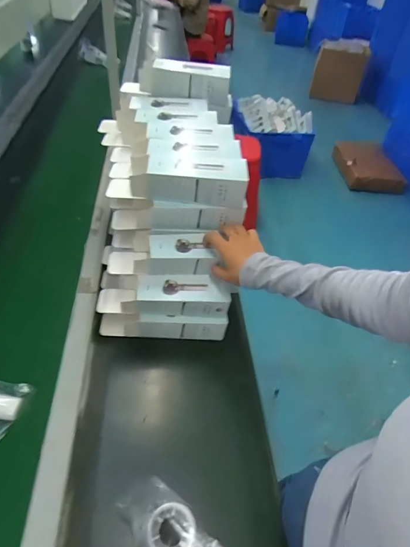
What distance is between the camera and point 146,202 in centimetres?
61.4

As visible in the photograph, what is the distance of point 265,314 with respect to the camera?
2.119 ft

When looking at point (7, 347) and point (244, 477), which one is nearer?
point (244, 477)

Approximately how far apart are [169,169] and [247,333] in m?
0.333

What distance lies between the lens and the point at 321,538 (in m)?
0.362

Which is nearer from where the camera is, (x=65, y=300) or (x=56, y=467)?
(x=56, y=467)

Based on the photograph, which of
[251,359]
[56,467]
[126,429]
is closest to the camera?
[56,467]

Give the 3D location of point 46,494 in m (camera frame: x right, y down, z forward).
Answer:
(-0.220, 0.307, 0.492)

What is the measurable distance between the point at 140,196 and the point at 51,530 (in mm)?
500

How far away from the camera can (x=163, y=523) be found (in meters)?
0.430

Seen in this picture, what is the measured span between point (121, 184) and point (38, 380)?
0.469 metres

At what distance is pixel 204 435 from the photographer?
1.956ft

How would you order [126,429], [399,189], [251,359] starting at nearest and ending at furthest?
[126,429], [251,359], [399,189]

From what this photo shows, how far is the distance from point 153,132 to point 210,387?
1.570 feet

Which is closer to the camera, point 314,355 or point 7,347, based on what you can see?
point 314,355

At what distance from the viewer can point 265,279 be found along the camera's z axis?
521 mm

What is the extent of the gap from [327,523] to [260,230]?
2.082 metres

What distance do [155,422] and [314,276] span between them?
1.179 feet

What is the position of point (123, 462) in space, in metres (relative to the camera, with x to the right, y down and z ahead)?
(-0.126, 0.293, 0.548)

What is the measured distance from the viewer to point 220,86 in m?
0.755

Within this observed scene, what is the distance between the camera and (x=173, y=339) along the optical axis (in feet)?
2.250

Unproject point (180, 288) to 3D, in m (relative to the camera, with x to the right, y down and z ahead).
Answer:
(-0.043, 0.027, 0.624)

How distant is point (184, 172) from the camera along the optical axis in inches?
22.37
